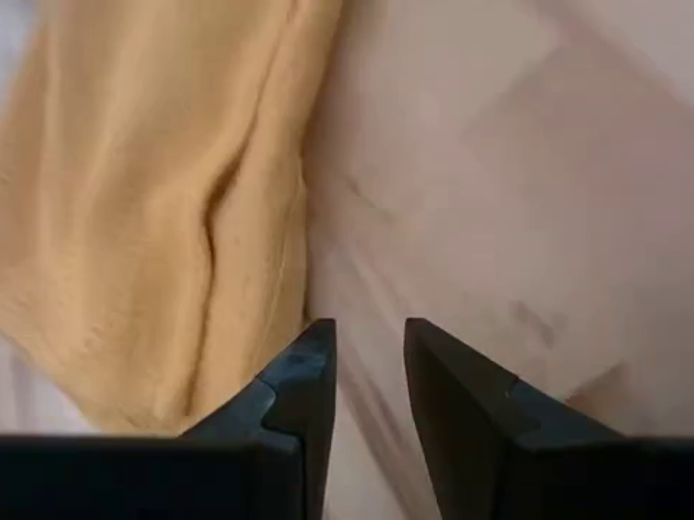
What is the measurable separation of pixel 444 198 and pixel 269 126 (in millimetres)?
68

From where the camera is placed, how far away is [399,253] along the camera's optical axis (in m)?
0.15

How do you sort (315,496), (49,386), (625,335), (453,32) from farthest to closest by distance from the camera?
1. (49,386)
2. (453,32)
3. (625,335)
4. (315,496)

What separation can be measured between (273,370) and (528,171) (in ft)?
0.32

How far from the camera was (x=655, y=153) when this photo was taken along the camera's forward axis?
0.12 m

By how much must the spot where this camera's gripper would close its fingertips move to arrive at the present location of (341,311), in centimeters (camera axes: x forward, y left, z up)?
(4.7, 0.9, 0.2)

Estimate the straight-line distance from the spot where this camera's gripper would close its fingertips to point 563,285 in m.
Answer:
0.05

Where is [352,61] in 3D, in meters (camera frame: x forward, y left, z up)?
(0.170, -0.002, 0.072)

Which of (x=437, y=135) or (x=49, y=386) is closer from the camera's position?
(x=437, y=135)

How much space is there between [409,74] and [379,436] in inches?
4.65

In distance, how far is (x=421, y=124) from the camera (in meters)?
0.15

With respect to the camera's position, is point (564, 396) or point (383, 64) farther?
point (383, 64)

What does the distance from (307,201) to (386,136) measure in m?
0.04

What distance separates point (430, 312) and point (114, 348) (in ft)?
0.40

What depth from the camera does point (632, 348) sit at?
4.54 inches

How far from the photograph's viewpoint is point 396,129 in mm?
157

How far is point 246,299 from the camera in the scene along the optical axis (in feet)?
0.53

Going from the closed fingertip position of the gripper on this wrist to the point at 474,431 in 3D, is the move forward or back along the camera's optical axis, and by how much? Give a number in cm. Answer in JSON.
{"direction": "back", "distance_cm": 3.8}

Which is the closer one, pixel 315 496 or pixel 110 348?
pixel 315 496

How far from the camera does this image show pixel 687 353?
4.33 inches

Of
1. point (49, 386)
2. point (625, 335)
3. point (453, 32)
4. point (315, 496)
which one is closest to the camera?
point (315, 496)

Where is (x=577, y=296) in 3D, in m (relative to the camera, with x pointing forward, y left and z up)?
(0.123, -0.060, -0.010)

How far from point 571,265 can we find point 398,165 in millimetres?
61

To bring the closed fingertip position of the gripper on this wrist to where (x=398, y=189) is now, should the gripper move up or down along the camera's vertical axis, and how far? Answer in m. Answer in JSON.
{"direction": "up", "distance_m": 0.042}

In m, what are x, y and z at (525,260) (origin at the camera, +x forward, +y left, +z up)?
(0.130, -0.049, 0.000)

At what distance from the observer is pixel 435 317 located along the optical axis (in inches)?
5.56

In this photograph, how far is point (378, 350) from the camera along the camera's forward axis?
0.483 feet
